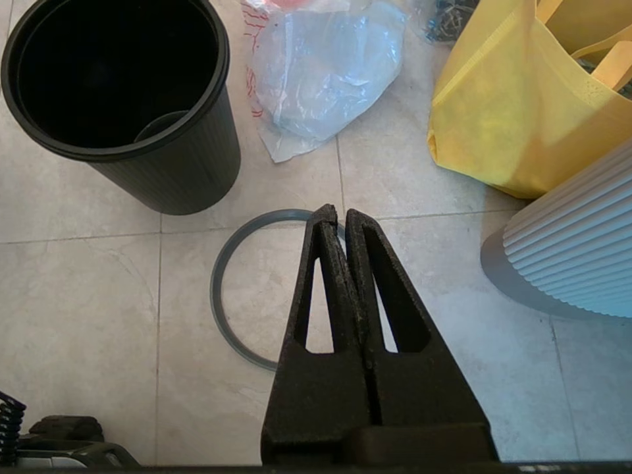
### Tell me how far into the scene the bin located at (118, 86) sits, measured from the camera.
It's about 24.2 inches away.

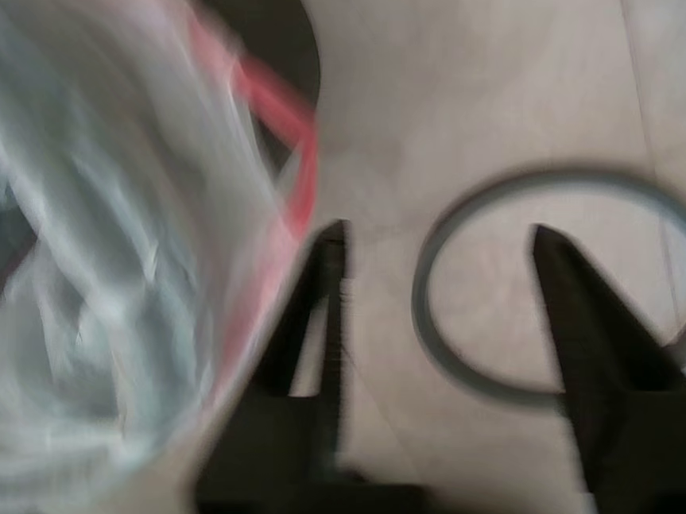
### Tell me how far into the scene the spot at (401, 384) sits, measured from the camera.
It's about 19.8 inches away.

